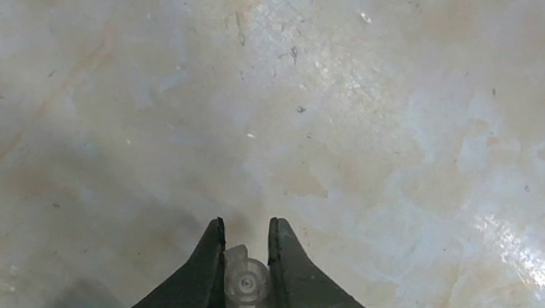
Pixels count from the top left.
the spot at [293, 282] z-depth: 10 centimeters.
3D dist the spot at [324, 222] to the spot at [283, 47]: 6 centimeters.
straight-line distance the spot at [2, 238] to the spot at [293, 282]: 10 centimeters.
lens-to-spot at [92, 257] distance: 15 centimeters.
camera-to-spot at [324, 222] distance: 17 centimeters.
greater camera distance (the spot at [438, 152], the spot at [156, 197]): The spot at [438, 152].
the spot at [283, 47] z distance from camera: 16 centimeters.
